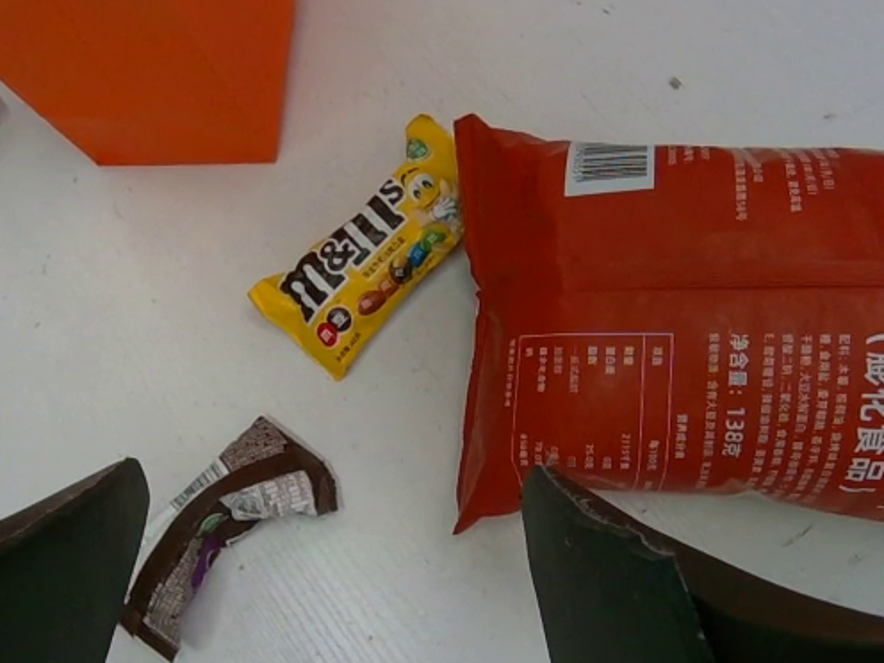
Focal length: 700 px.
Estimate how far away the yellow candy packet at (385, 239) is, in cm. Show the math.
Real size ≈ 11.6 cm
Opposite edges: (293, 337), (455, 166)
Size in pixels = √((455 − 293)² + (337 − 166)²) = 236 px
Depth = focal length × real size / size in pixels = 700 × 11.6 / 236 = 34.4 cm
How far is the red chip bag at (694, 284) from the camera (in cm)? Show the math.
Real size ≈ 12.8 cm
Opposite edges: (694, 149), (695, 491)
Size in pixels = √((695 − 694)² + (491 − 149)²) = 342 px
Depth = focal length × real size / size in pixels = 700 × 12.8 / 342 = 26.2 cm
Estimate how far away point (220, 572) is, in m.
0.35
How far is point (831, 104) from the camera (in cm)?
33.8
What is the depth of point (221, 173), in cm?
39.5
